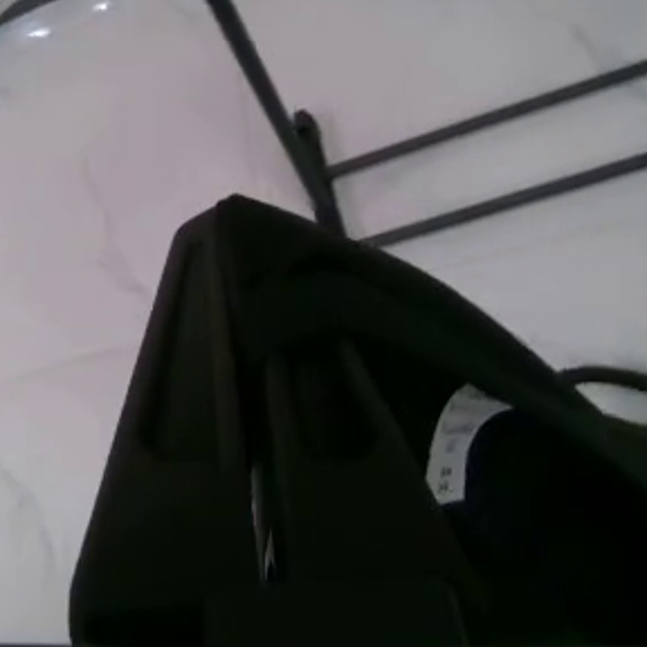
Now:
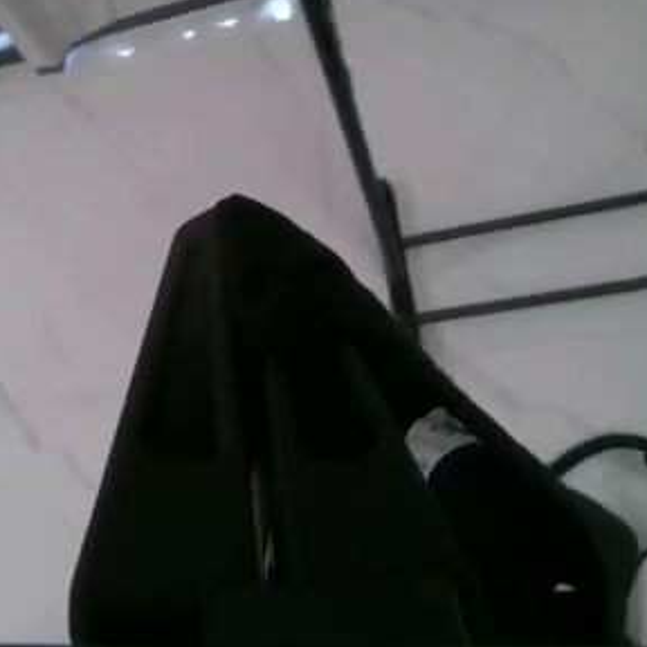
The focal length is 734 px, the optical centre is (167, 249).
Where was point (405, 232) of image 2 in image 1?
[330, 162]
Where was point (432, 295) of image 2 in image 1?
[365, 223]
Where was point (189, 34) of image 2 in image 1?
[103, 5]
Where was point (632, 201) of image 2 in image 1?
[570, 94]
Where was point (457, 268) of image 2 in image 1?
[389, 191]
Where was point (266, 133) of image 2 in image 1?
[182, 87]
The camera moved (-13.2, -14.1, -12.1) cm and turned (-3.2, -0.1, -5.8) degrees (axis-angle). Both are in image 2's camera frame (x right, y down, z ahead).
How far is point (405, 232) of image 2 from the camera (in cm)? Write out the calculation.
Same point in image 1: (330, 162)
Lens distortion: small
Without the rotation = (330, 162) rotated by (3.2, 0.1, 5.8) degrees = (343, 137)
Disparity in y = 137 - 232 = -95 px
Pixels from centre = 137 - 249 = -112 px
Depth = (focal length * move down - pixels from centre * move ahead) / disparity = (734 * (-14.1) - (-112) * (-12.1)) / (-95) = (-10349.4 - 1355.2) / (-95) = -11704.6 / (-95) = 123.2 cm
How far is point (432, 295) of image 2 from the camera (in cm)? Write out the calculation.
Same point in image 1: (365, 223)
Lens distortion: small
Without the rotation = (365, 223) rotated by (3.2, 0.1, 5.8) degrees = (371, 202)
Disparity in y = 202 - 295 = -93 px
Pixels from centre = 202 - 249 = -47 px
Depth = (focal length * move down - pixels from centre * move ahead) / disparity = (734 * (-14.1) - (-47) * (-12.1)) / (-93) = (-10349.4 - 568.7) / (-93) = -10918.1 / (-93) = 117.4 cm
